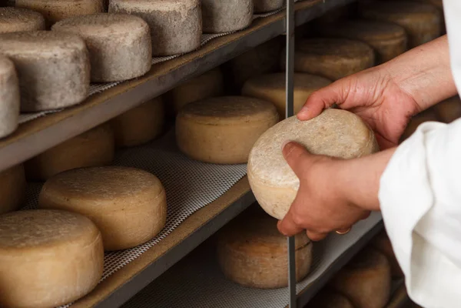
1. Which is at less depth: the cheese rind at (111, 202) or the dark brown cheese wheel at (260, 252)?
the cheese rind
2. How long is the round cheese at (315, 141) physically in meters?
0.18 meters
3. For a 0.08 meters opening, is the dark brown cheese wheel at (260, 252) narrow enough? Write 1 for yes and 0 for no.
0
